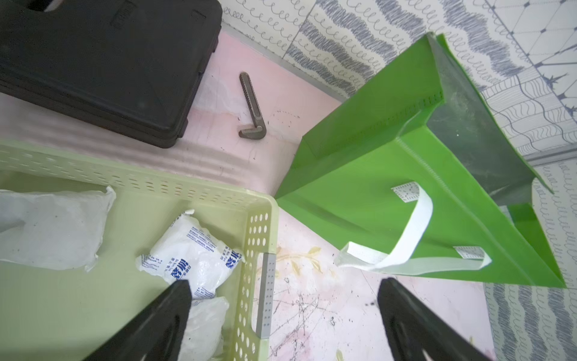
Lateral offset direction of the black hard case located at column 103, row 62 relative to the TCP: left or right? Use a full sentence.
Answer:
Relative to my fingers, the black hard case located at column 103, row 62 is on my left.
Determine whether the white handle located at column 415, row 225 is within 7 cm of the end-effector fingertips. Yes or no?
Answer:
No.
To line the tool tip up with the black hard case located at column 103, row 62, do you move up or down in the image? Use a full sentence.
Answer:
Judging by the wrist camera, the tool tip reaches alignment with the black hard case located at column 103, row 62 by moving up.
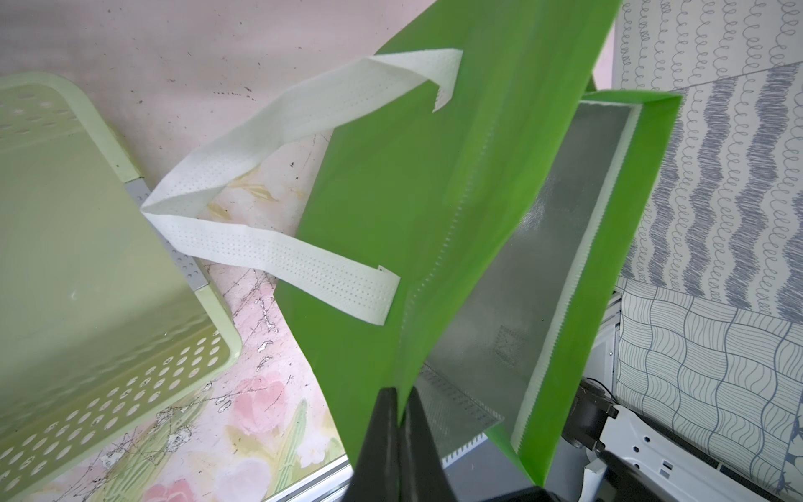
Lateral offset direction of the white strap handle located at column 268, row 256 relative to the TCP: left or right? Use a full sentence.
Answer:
Relative to my fingers, the white strap handle located at column 268, row 256 is on my left.
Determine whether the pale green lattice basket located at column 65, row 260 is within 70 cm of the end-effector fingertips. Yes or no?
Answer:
Yes.
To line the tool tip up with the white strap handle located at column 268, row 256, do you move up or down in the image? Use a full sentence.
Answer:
Judging by the wrist camera, the tool tip reaches alignment with the white strap handle located at column 268, row 256 by moving up.
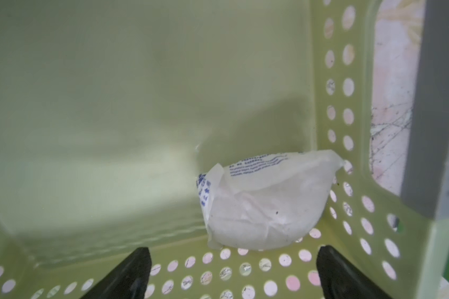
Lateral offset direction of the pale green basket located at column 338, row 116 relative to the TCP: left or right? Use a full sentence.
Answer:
Relative to my fingers, the pale green basket located at column 338, row 116 is on my right.
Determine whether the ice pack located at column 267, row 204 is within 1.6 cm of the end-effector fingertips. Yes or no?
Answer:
No.
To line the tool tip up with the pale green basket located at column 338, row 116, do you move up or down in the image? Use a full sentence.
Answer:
Judging by the wrist camera, the tool tip reaches alignment with the pale green basket located at column 338, row 116 by moving up.
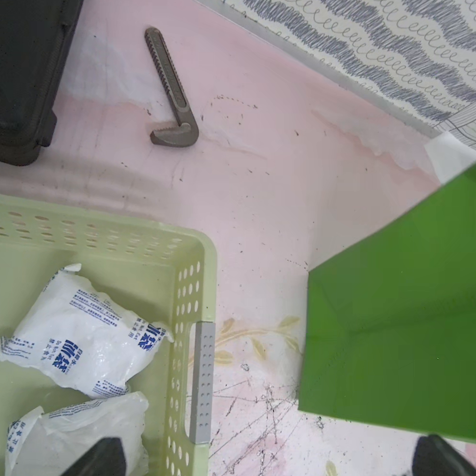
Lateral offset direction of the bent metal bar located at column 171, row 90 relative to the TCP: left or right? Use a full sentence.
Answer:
Relative to my fingers, the bent metal bar located at column 171, row 90 is on my left.
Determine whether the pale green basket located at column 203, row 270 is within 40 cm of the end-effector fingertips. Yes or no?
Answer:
Yes.
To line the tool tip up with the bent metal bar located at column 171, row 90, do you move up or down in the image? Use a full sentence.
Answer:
Judging by the wrist camera, the tool tip reaches alignment with the bent metal bar located at column 171, row 90 by moving up.
